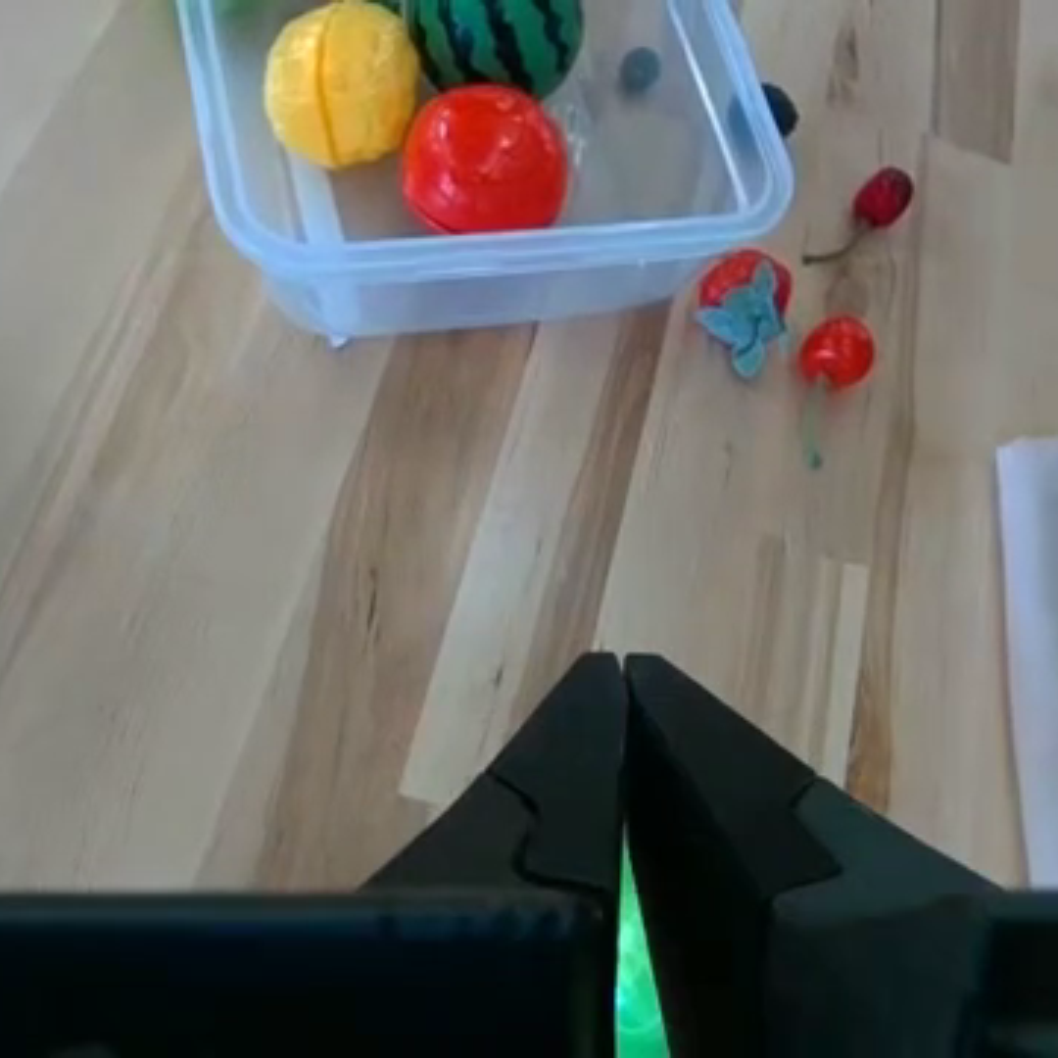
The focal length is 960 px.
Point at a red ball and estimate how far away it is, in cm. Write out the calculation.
Position in the image: (489, 157)
Edges: (404, 160), (565, 160)
Span in the image = 565 − 404 = 161 px
True span ≈ 5.2 cm
Depth = focal length × true span / span in the image = 960 × 5.2 / 161 = 31.0 cm
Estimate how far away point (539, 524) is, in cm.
29.9
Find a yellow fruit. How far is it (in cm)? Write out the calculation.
Position in the image: (345, 63)
Edges: (265, 83), (415, 83)
Span in the image = 415 − 265 = 150 px
True span ≈ 4.8 cm
Depth = focal length × true span / span in the image = 960 × 4.8 / 150 = 30.7 cm
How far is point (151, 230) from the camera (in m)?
0.305
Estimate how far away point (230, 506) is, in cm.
27.9
